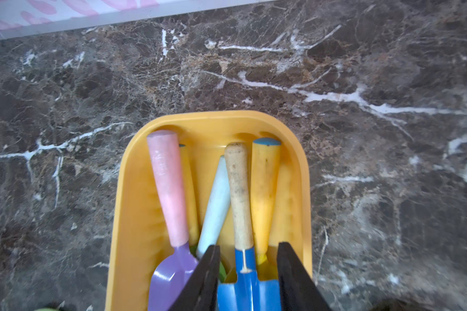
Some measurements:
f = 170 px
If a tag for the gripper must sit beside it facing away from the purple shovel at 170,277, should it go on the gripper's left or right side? Right
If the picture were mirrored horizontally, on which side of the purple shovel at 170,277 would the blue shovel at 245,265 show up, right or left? Left
